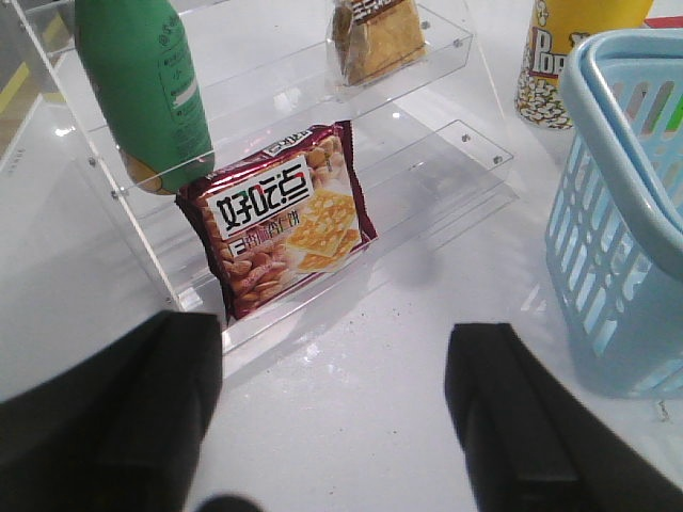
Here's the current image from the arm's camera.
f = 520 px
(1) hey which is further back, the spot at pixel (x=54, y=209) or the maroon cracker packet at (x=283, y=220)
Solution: spot at pixel (x=54, y=209)
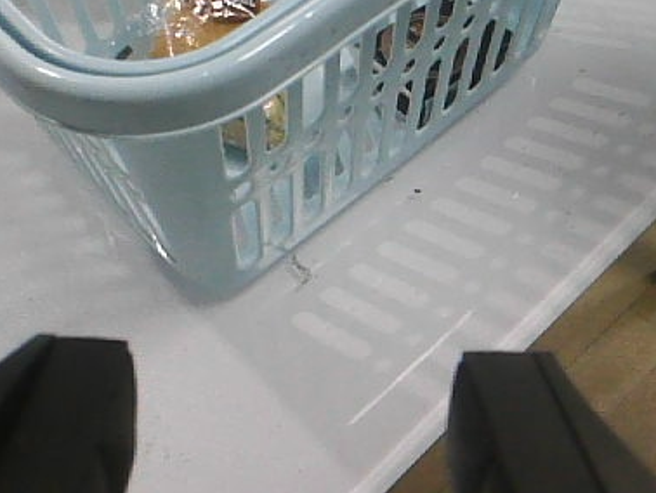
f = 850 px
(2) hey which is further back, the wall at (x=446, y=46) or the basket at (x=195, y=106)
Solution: wall
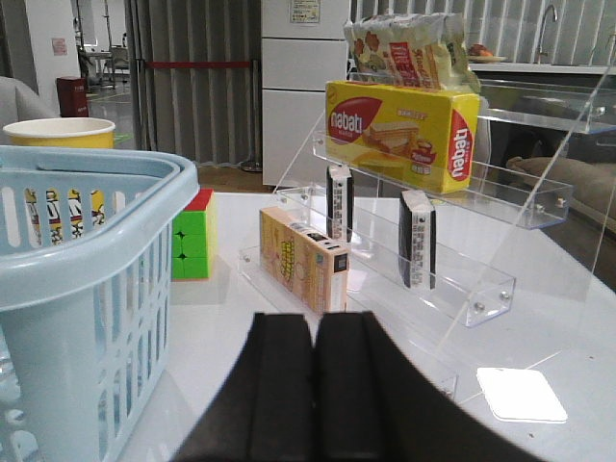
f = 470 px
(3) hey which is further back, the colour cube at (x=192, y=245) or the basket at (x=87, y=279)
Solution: colour cube
